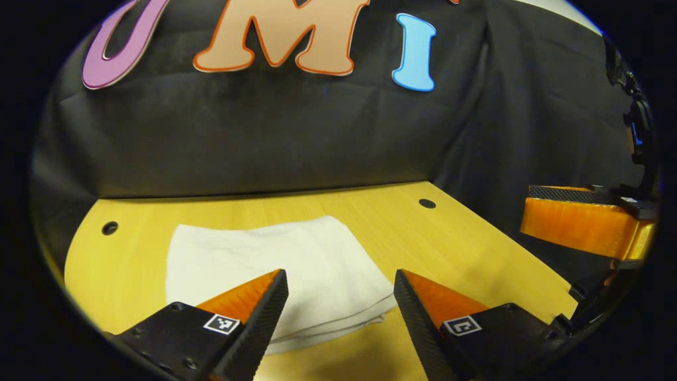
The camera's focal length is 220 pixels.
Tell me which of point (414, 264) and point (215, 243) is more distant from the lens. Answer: The farther one is point (414, 264).
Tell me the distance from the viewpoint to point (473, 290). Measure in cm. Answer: Point (473, 290) sits about 27.4 cm away.
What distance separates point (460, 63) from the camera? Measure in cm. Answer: Point (460, 63) sits about 48.0 cm away.
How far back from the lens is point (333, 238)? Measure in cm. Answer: 32.3 cm.
